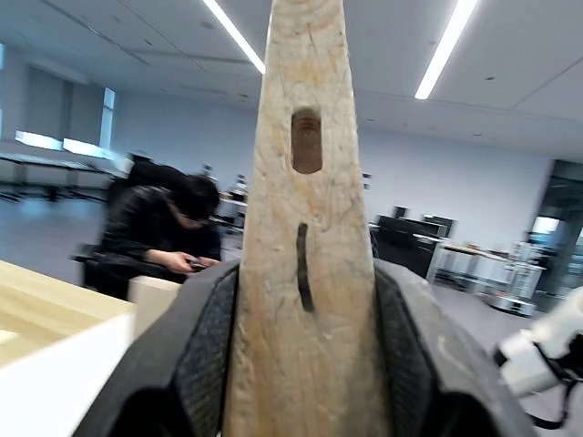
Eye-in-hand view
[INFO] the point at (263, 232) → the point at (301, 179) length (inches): 0.8
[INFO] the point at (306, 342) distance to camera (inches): 3.0
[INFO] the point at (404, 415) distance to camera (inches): 2.5
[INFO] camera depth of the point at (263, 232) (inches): 3.4
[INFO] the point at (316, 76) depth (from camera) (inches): 3.9
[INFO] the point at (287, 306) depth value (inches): 3.1
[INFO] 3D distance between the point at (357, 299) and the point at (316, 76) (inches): 3.1
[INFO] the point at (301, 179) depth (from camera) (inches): 3.5
